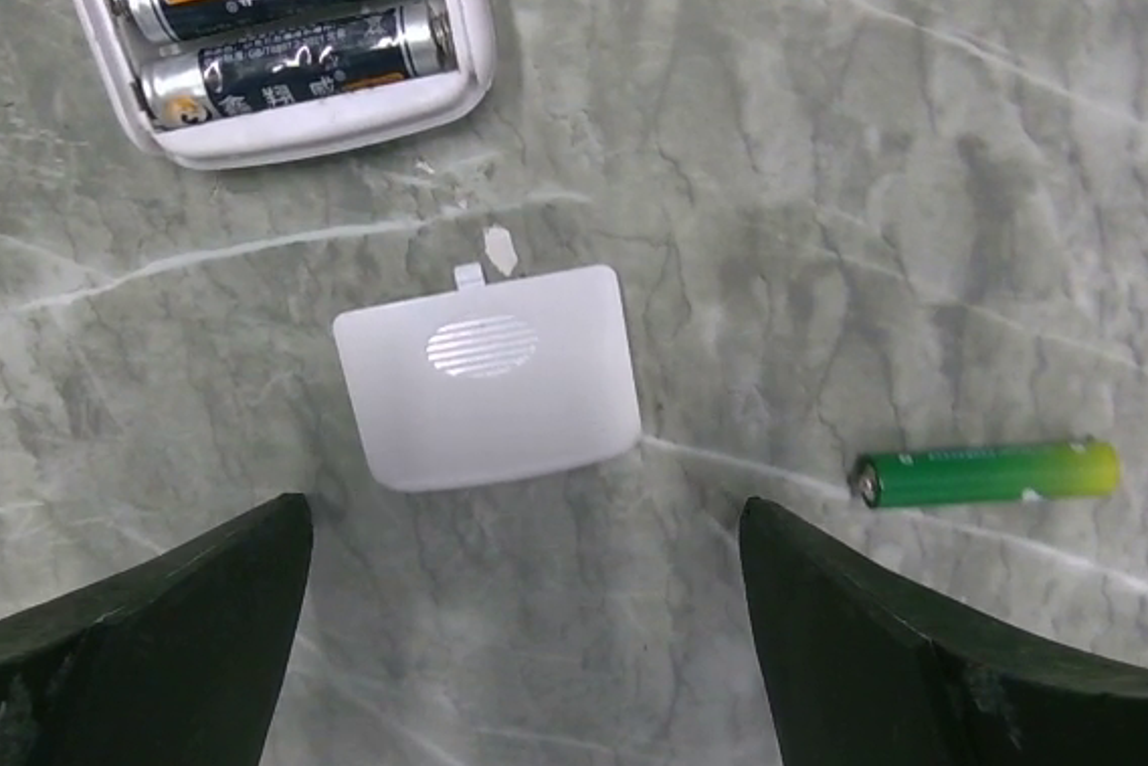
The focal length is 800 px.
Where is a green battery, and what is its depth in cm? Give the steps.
Pixel: (1043, 471)
Edge pixels: (853, 482), (1117, 467)
Apparent size = √((1117 − 853)² + (482 − 467)²) = 264 px
True size ≈ 4.5 cm
Distance = focal length × true size / apparent size = 800 × 4.5 / 264 = 13.6 cm
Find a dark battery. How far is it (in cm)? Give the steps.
Pixel: (294, 63)
Edge pixels: (145, 96), (449, 31)
Apparent size = √((449 − 145)² + (96 − 31)²) = 311 px
True size ≈ 4.4 cm
Distance = focal length × true size / apparent size = 800 × 4.4 / 311 = 11.3 cm
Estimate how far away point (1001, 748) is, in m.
0.063
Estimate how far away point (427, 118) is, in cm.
11.4
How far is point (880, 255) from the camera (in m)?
0.134
